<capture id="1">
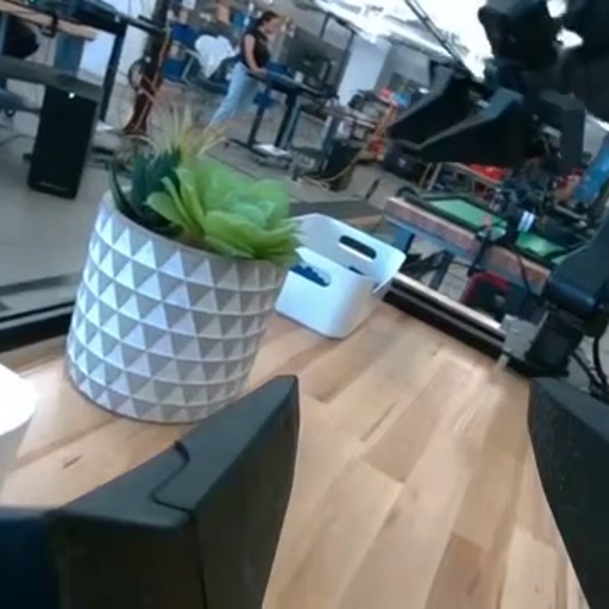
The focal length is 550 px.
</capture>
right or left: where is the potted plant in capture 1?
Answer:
left
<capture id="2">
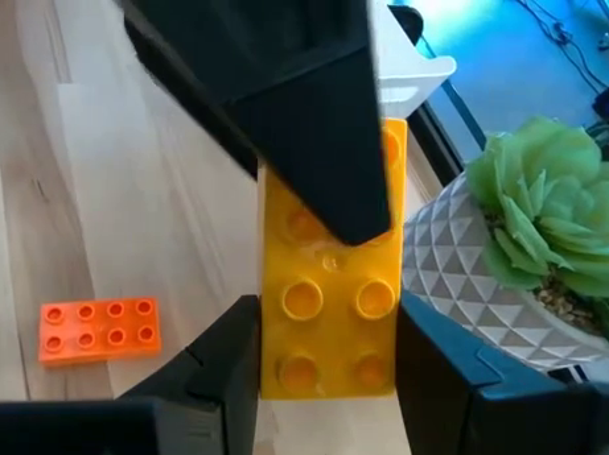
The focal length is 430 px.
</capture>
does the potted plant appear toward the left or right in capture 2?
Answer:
right
